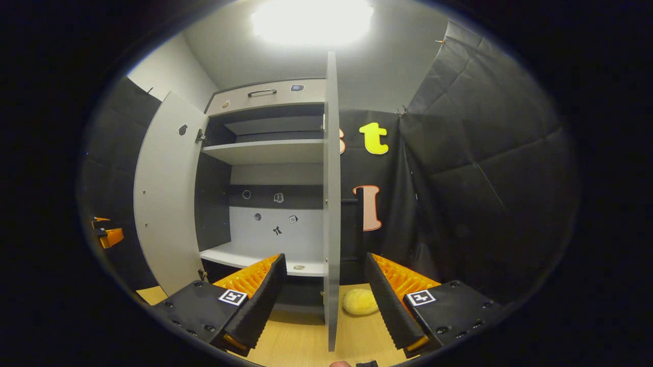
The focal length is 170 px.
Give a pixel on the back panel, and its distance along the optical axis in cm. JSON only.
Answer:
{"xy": [275, 224], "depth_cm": 22.9}

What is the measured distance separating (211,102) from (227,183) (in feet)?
0.471

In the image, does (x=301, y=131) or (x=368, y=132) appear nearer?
(x=301, y=131)

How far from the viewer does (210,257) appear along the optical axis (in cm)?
13.2

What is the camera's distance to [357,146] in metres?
0.365

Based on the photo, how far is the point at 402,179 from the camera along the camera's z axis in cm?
33.9

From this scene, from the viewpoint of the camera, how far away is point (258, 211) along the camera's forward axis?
23.0 cm

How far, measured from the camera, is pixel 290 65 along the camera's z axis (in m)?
0.302

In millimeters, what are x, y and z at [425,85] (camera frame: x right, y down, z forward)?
(169, -199, 192)

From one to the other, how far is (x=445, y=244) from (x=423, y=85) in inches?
12.58

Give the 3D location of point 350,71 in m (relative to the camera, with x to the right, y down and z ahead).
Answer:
(0.074, -0.436, 0.406)

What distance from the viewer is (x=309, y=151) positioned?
17.9 centimetres

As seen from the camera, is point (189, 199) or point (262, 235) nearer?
point (189, 199)

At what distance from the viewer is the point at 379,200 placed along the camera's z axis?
35.0cm

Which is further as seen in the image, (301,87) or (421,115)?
(421,115)

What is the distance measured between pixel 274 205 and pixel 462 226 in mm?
284

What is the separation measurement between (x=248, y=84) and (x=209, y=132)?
0.288ft

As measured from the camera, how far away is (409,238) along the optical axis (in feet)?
1.018
